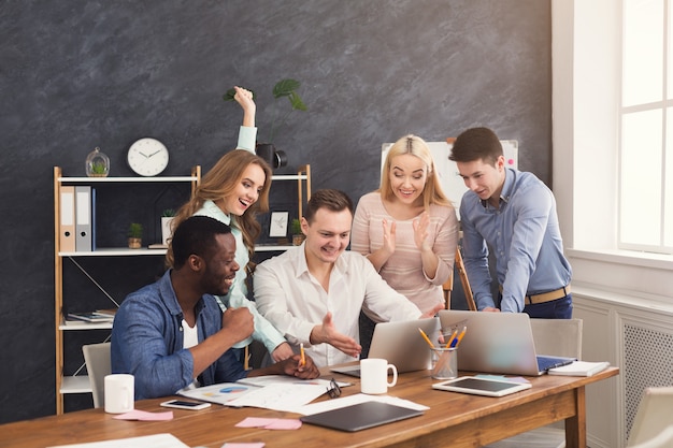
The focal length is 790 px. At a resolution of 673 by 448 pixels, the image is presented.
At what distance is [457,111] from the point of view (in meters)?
5.04

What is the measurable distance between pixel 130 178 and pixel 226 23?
1.14 metres

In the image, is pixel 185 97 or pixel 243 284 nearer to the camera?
pixel 243 284

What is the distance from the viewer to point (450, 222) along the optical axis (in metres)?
3.35

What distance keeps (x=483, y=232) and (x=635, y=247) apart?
5.10 feet

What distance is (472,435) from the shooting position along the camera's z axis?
6.93ft

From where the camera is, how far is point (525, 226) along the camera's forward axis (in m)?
3.16

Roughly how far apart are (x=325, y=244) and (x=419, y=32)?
2461 millimetres

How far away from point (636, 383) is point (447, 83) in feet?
7.06

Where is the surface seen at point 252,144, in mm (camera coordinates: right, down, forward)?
(-399, -376, 3752)

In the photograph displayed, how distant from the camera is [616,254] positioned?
4266 mm

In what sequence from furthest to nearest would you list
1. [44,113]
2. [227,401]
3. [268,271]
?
[44,113] → [268,271] → [227,401]

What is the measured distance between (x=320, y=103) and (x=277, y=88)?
465 millimetres

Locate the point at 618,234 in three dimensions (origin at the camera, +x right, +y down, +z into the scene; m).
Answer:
(1.68, 0.06, 4.72)

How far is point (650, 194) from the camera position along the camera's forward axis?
175 inches

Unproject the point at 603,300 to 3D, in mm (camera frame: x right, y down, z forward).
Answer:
(1394, 398, 4141)

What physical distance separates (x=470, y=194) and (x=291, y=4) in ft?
6.50

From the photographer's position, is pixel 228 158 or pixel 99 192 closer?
pixel 228 158

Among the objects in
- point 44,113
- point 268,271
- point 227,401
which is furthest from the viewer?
point 44,113

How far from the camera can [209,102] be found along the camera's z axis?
4.68 m

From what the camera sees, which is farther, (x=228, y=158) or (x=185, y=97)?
(x=185, y=97)

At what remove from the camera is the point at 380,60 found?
194 inches

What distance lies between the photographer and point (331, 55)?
4.85 metres
